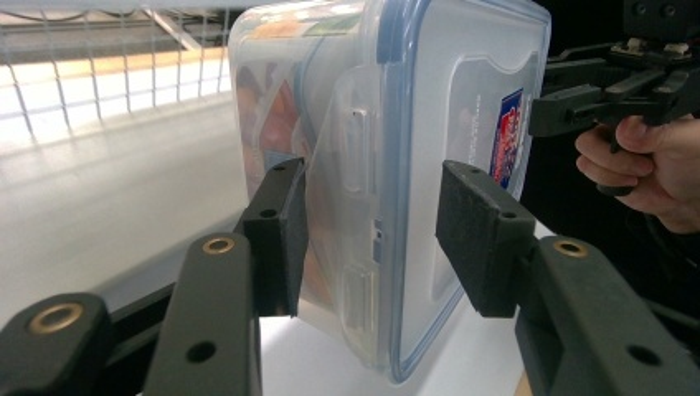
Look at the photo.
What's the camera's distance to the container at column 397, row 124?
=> Around 10.2 cm
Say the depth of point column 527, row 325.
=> Around 8.0 cm
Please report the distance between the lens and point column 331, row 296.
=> Around 16.0 cm
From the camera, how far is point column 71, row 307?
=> Around 6.1 cm
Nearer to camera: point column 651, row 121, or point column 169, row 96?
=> Point column 651, row 121
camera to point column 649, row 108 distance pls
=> Around 20.1 cm
